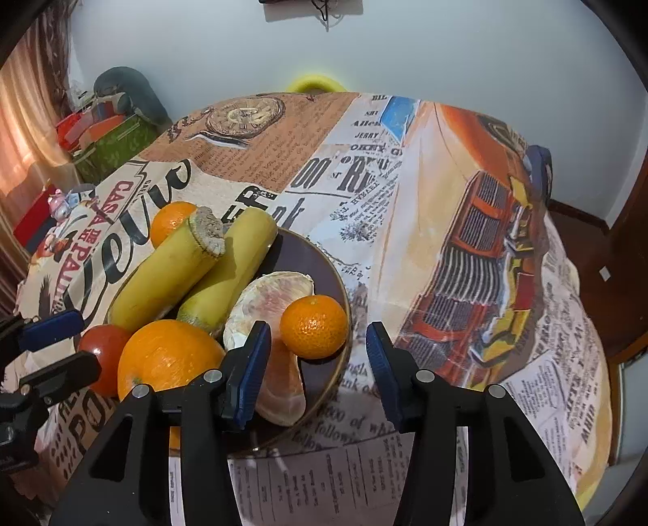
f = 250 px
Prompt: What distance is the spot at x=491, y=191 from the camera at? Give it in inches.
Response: 8.2

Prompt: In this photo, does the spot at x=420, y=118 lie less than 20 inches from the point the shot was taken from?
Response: yes

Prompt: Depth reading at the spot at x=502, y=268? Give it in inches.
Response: 6.7

